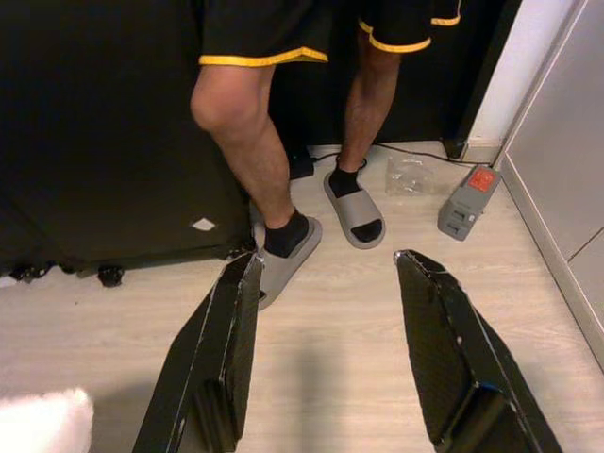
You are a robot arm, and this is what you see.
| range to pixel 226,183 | 75.1 centimeters |
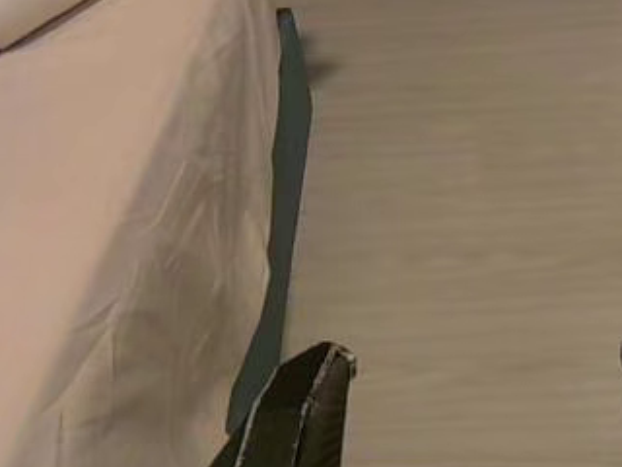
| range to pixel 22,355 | 57.8 centimeters |
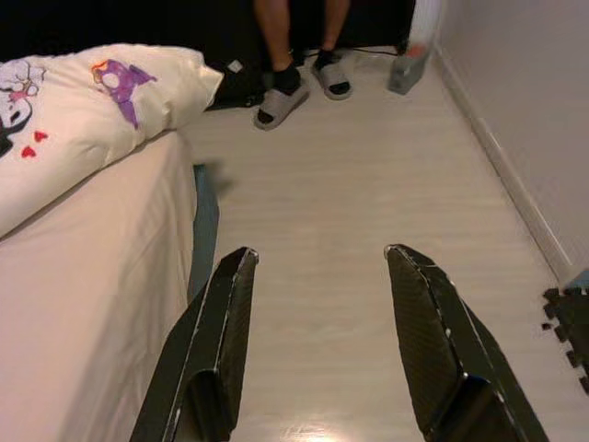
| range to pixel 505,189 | 114.3 centimeters |
